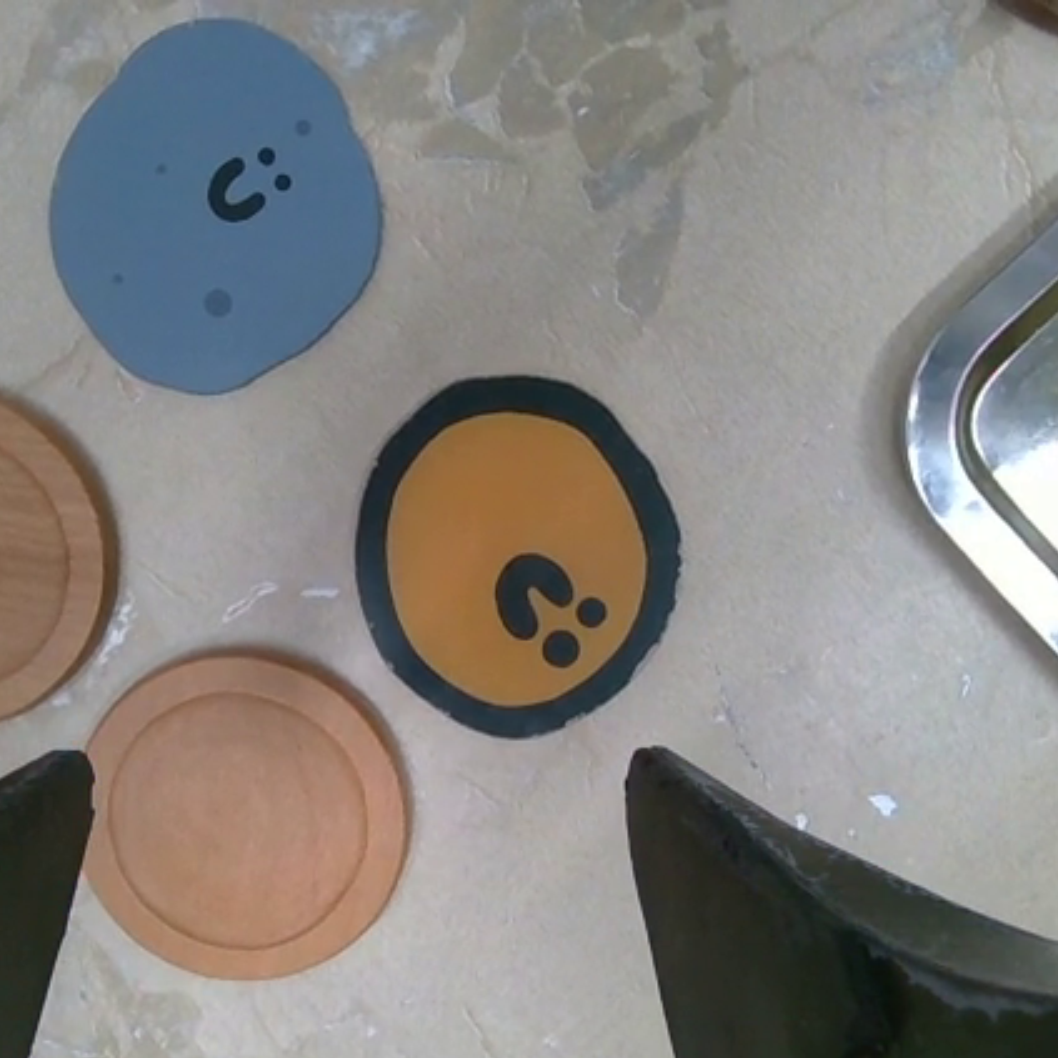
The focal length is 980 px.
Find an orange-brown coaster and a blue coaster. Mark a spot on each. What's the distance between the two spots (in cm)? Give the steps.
Orange-brown coaster: at (251, 831), depth ≈ 25.9 cm
Blue coaster: at (216, 201), depth ≈ 24.4 cm
Gap across the image ≈ 16.2 cm
Depth gap = 25.9 − 24.4 = 1.5 cm
Total distance = √(gap across the image² + depth gap²) = √(16.2² + 1.5²) = 16.3 cm
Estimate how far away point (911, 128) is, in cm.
23.3
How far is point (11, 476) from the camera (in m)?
0.251
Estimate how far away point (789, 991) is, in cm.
8.8
